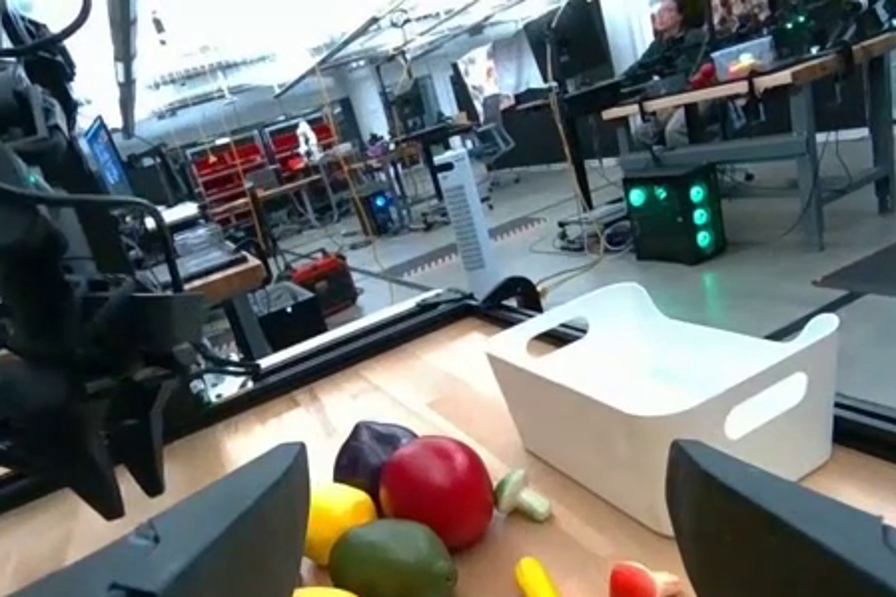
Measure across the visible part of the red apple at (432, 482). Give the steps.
Real size ~ 7.1 cm
Opposite edges: (387, 459), (492, 514)
Apparent size = sqrt((492 - 387)**2 + (514 - 459)**2) = 119 px
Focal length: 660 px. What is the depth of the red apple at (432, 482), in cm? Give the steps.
Distance = focal length * real size / apparent size = 660 * 7.1 / 119 = 39.4 cm
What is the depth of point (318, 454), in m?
0.59
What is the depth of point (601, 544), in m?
0.36
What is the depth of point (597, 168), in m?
4.96
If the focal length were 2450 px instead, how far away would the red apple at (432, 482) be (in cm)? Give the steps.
Distance = focal length * real size / apparent size = 2450 * 7.1 / 119 = 146.2 cm
